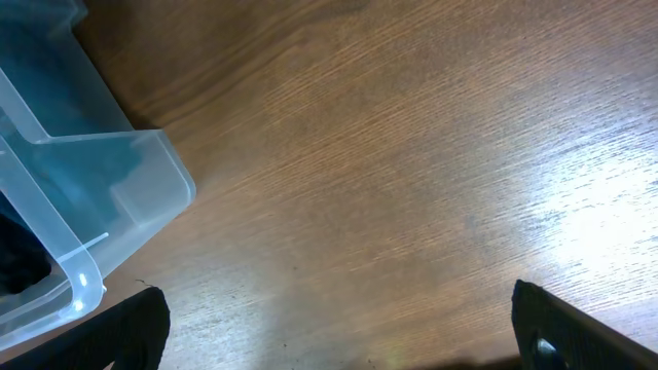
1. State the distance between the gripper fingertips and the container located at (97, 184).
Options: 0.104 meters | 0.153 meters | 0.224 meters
0.224 meters
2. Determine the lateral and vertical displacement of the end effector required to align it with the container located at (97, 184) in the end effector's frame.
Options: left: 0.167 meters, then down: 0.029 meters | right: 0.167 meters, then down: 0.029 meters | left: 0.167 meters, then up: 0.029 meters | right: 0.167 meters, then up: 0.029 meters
left: 0.167 meters, then down: 0.029 meters
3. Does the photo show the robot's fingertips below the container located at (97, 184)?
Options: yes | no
yes
